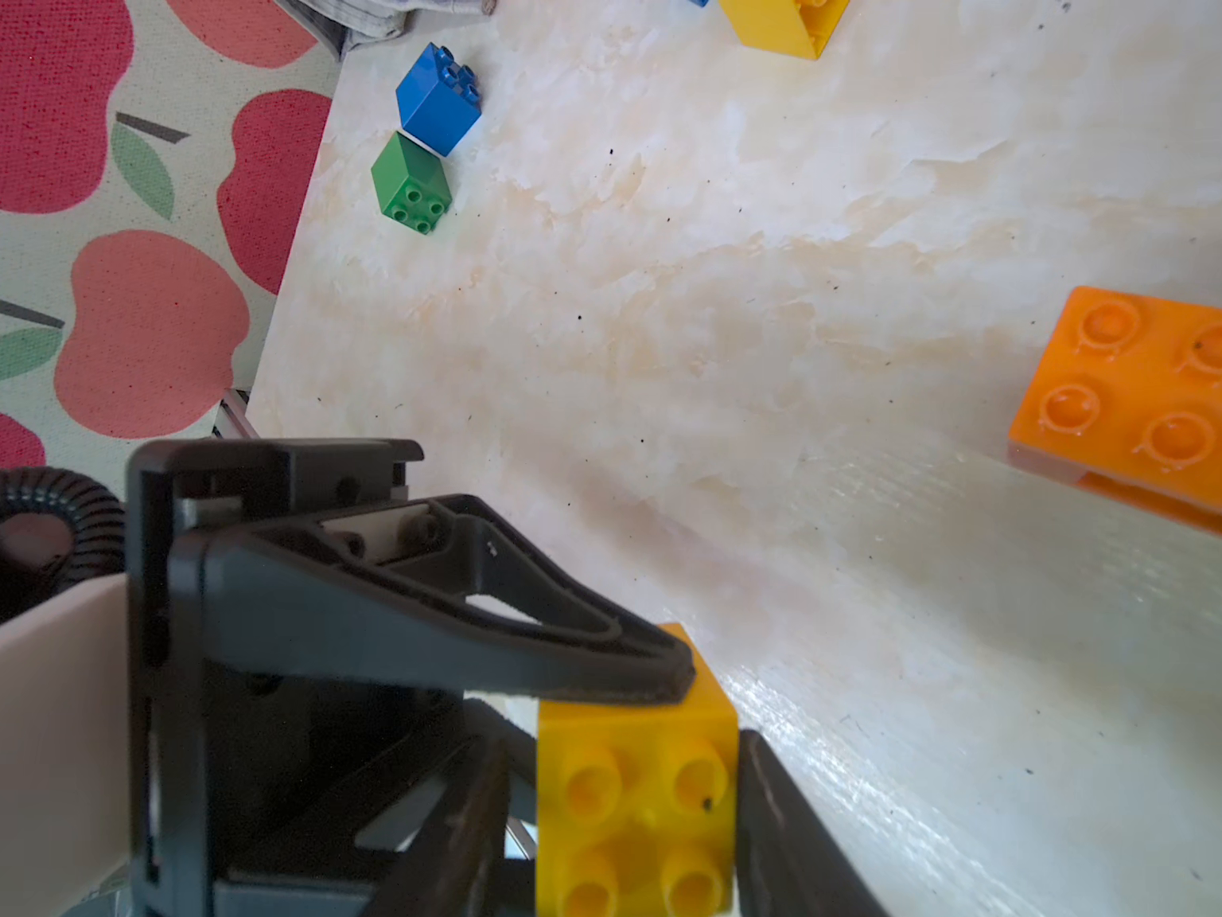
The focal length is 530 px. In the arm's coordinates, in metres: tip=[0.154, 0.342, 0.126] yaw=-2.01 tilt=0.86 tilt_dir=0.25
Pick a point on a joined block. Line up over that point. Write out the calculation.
Joined block: at (633, 767)
Going straight down, the gripper lands at: (616, 765)
Error right in the image ≈ 0.010 m
Error up in the image ≈ 0.005 m
Image right, in the arm's axes = (cos(yaw), sin(yaw)) = (cos(-2.01), sin(-2.01)) = (-0.425, -0.905)
Image up, in the arm's axes = (-sin(yaw), cos(yaw)) = (0.905, -0.425)
Move = error right × image right + error up × image up = 0.010 × (-0.425, -0.905) + 0.005 × (0.905, -0.425) = (0.000, -0.011) m
Target = tip + move = (0.154, 0.342) + (0.000, -0.011) = (0.154, 0.331) m
Distance to move = √(0.000² + (-0.011)²) = 0.011 m
Already lined up (within 0.02 m)? 0.011 < 0.02, so yes
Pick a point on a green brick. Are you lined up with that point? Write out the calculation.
Green brick: at (410, 173)
Going straight down, the gripper lands at: (616, 765)
Error right in the image ≈ -0.215 m
Error up in the image ≈ 0.246 m
Image right, in the arm's axes = (cos(yaw), sin(yaw)) = (cos(-2.01), sin(-2.01)) = (-0.425, -0.905)
Image up, in the arm's axes = (-sin(yaw), cos(yaw)) = (0.905, -0.425)
Move = error right × image right + error up × image up = -0.215 × (-0.425, -0.905) + 0.246 × (0.905, -0.425) = (0.314, 0.090) m
Target = tip + move = (0.154, 0.342) + (0.314, 0.090) = (0.468, 0.432) m
Distance to move = √(0.314² + 0.090²) = 0.327 m
Lined up (within 0.02 m)? 0.327 ≥ 0.02, so no
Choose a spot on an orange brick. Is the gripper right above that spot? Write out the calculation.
Orange brick: at (1200, 406)
Going straight down, the gripper lands at: (616, 765)
Error right in the image ≈ 0.090 m
Error up in the image ≈ 0.060 m
Image right, in the arm's axes = (cos(yaw), sin(yaw)) = (cos(-2.01), sin(-2.01)) = (-0.425, -0.905)
Image up, in the arm's axes = (-sin(yaw), cos(yaw)) = (0.905, -0.425)
Move = error right × image right + error up × image up = 0.090 × (-0.425, -0.905) + 0.060 × (0.905, -0.425) = (0.016, -0.107) m
Target = tip + move = (0.154, 0.342) + (0.016, -0.107) = (0.170, 0.235) m
Distance to move = √(0.016² + (-0.107)²) = 0.108 m
Lined up (within 0.02 m)? 0.108 ≥ 0.02, so no
